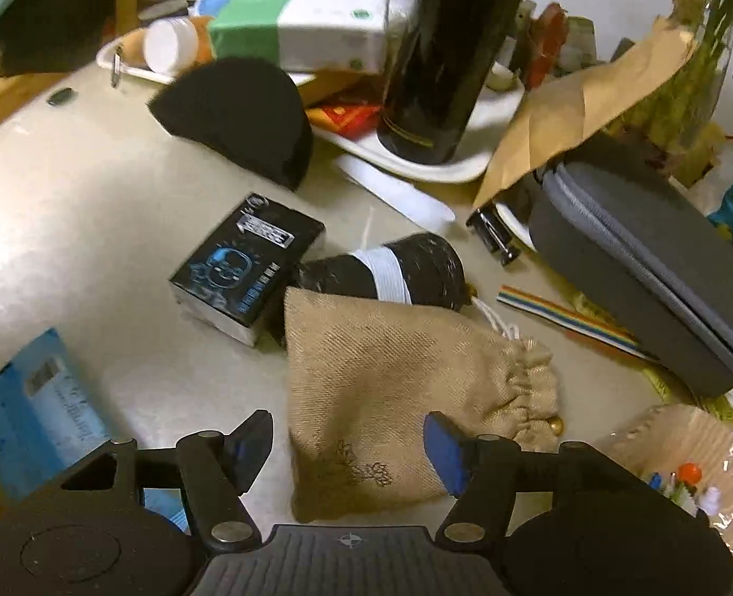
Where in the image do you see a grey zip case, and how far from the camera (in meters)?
[647,274], 0.179 meters

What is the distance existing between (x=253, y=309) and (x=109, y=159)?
0.646ft

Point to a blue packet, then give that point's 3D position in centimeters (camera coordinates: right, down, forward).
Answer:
[38, 396], at (-15.9, 4.5, 13.9)

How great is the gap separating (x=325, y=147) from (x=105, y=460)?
0.842ft

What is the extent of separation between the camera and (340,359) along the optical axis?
135 mm

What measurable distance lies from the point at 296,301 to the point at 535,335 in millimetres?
156

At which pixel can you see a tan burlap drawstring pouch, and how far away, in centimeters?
(398, 396), 14.2 centimeters

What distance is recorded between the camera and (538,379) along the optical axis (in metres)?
0.168

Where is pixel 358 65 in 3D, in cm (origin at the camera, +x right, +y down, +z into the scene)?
(-0.5, -17.4, 26.1)

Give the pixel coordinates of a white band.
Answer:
[387, 271]

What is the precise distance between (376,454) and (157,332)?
130 mm

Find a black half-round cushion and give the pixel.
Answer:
(245, 115)

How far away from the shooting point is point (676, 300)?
6.80 inches

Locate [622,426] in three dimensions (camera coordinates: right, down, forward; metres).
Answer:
(0.162, 0.077, 0.202)

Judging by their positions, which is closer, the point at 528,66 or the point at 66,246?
the point at 66,246

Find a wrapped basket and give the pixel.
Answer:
(684, 464)

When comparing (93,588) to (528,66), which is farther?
(528,66)

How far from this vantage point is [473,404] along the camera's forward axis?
14.9 centimetres

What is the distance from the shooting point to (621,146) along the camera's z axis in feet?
0.792

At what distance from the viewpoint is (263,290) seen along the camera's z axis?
0.178m

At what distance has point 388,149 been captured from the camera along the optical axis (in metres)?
0.289

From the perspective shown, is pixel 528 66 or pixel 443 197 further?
pixel 528 66

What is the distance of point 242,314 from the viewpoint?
17.1 cm
